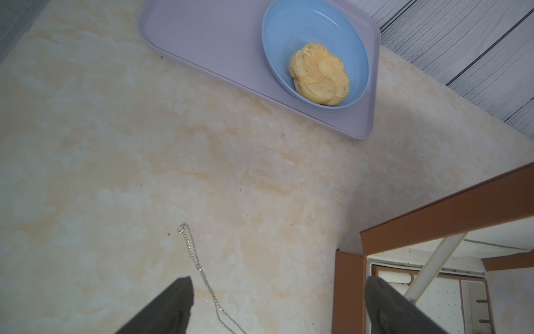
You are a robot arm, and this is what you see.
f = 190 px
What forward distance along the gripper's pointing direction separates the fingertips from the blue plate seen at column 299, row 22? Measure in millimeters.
Still 337 mm.

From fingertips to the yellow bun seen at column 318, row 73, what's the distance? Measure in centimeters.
Looks like 27.2 cm.

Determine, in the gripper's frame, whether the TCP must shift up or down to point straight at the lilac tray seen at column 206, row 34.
In gripper coordinates, pointing straight at the lilac tray seen at column 206, row 34 requires the gripper to move up.

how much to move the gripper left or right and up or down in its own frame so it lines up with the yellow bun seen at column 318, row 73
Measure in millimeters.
The alignment correction needed for the yellow bun seen at column 318, row 73 in the gripper's own frame is 67 mm right and 90 mm up.

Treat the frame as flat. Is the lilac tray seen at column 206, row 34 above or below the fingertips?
The lilac tray seen at column 206, row 34 appears above the fingertips in the frame.

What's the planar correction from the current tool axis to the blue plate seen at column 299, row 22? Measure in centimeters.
The sideways and vertical offset from the gripper's axis to the blue plate seen at column 299, row 22 is 4.5 cm right and 16.4 cm up.

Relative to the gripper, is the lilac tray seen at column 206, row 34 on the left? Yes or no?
yes

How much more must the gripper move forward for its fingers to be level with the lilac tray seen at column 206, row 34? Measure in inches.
10.5 in or so.

